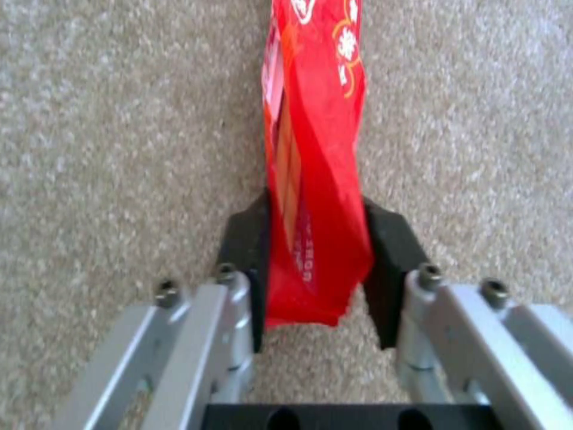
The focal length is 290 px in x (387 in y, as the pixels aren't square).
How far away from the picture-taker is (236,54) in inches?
5.54

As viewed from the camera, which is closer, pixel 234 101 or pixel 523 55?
pixel 234 101

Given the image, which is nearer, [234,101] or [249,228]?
[249,228]

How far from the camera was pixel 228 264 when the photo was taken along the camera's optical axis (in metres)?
0.086

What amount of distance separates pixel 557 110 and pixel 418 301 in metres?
0.182

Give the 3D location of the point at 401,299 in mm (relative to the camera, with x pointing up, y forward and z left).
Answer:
(-19, 87, -34)

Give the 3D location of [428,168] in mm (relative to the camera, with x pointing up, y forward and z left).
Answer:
(18, 152, -74)

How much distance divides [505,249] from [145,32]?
0.198m

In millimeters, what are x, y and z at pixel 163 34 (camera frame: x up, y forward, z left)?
(62, 134, 58)

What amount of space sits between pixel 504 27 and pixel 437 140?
0.288ft

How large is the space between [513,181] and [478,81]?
48 millimetres

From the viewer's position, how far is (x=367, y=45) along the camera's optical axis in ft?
0.515

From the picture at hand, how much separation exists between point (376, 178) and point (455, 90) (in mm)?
69

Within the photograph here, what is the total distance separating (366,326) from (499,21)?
0.563 ft

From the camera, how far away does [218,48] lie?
139 mm

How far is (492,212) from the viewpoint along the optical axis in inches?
6.15

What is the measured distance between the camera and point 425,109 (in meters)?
0.158

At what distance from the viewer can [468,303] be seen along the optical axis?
68 millimetres

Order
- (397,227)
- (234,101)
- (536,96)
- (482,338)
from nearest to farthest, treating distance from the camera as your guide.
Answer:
(482,338)
(397,227)
(234,101)
(536,96)

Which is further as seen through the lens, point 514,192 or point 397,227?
point 514,192

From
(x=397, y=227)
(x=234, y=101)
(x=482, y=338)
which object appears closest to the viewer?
(x=482, y=338)

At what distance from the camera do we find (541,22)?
0.194 metres

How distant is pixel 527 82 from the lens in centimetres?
18.1
